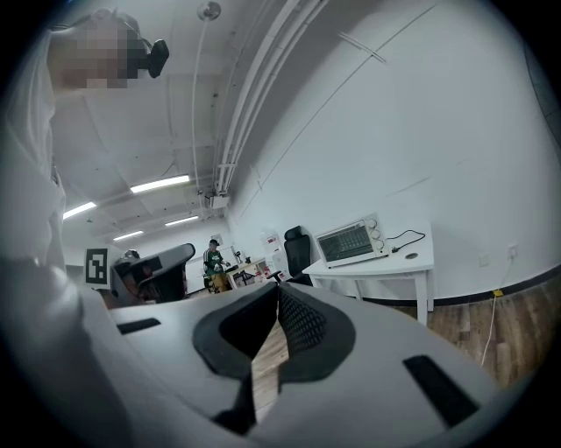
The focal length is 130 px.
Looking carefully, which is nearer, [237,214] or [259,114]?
[259,114]

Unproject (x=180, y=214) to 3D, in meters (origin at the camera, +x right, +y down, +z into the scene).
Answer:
(-3.810, -0.271, 4.334)

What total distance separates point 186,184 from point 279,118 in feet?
10.80

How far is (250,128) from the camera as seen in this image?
5.425 feet

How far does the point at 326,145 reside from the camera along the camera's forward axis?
1.18m

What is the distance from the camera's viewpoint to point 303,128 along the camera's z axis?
1325 mm

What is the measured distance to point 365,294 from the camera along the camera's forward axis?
3.993 ft

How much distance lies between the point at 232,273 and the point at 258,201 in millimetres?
1697

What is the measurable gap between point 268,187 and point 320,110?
1.45m

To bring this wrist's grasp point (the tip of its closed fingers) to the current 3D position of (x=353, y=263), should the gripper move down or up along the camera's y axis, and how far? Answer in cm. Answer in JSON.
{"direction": "down", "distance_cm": 21.4}

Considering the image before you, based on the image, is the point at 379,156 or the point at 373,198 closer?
the point at 379,156

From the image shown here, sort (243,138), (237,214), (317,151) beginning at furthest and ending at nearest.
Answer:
(237,214) > (243,138) > (317,151)

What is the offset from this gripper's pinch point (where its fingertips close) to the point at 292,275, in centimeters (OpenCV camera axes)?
(19.0, 74.0, 176.5)

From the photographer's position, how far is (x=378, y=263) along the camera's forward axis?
59.2 centimetres

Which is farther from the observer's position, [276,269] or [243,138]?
[276,269]

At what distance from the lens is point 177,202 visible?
391.8cm

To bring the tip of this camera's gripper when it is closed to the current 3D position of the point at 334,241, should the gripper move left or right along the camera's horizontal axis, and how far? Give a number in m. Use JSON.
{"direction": "right", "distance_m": 0.356}

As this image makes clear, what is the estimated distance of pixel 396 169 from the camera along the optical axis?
2.441ft

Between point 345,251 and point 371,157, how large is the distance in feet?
2.56

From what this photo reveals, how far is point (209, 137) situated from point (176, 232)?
14.108ft

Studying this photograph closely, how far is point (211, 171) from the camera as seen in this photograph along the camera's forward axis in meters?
3.42

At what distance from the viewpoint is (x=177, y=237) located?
4.70 meters

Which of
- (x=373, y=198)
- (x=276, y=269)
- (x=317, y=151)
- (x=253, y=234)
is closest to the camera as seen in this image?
(x=373, y=198)

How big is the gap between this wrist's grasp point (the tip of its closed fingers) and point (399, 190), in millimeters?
1150

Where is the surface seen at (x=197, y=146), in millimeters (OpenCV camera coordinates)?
(-1810, -1662, 2394)

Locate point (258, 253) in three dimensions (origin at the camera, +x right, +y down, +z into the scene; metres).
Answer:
(-0.605, 0.873, 3.566)

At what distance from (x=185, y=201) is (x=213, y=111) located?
3343mm
